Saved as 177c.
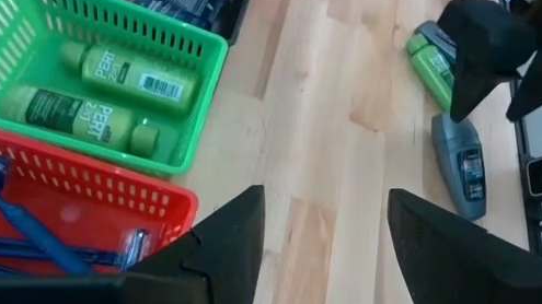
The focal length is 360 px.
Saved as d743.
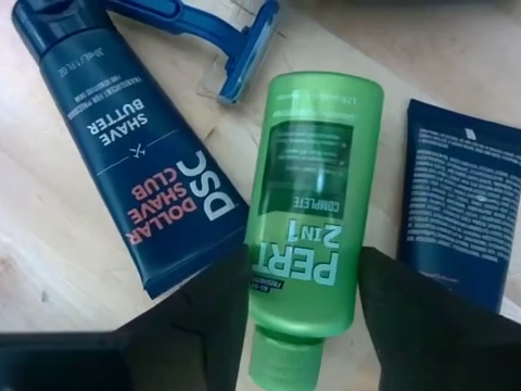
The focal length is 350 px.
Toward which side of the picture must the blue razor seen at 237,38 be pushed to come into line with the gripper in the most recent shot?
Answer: right
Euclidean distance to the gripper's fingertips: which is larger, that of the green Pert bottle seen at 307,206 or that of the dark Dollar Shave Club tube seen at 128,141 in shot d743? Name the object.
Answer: the dark Dollar Shave Club tube
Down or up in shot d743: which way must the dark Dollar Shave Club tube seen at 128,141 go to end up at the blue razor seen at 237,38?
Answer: up
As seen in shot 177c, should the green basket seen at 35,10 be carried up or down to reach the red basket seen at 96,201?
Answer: down
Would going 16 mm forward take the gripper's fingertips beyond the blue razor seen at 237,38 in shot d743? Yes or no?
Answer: no
